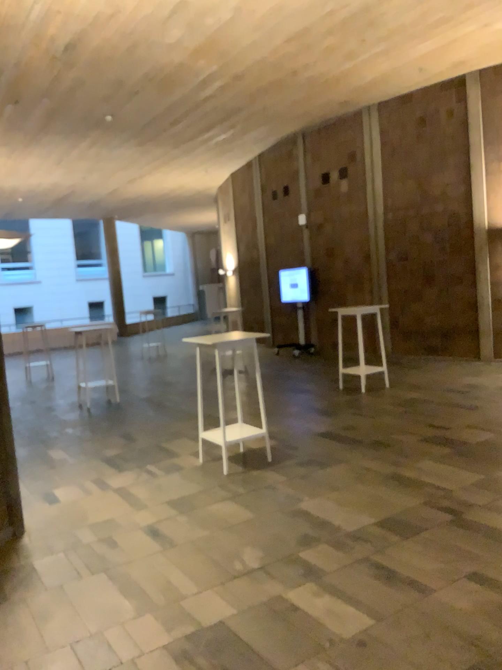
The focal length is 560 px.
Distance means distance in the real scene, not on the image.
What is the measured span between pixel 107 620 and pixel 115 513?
1.37 meters

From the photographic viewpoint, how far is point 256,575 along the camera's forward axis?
312cm

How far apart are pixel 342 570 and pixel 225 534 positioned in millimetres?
883

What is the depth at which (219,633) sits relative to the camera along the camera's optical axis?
263 centimetres

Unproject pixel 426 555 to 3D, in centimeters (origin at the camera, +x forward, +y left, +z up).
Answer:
(319, -100, -128)

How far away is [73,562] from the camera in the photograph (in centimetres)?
346

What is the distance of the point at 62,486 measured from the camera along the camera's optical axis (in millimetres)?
4805

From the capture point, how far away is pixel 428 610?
2672mm

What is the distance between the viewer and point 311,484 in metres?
4.41

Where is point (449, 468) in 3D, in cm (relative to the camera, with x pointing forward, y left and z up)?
(452, -160, -113)

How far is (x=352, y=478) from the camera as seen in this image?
14.6ft

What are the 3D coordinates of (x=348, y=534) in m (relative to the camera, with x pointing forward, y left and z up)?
(3.51, -0.61, -1.29)

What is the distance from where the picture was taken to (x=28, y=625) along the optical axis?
2.84 meters

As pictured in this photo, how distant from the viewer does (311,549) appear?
3352 millimetres
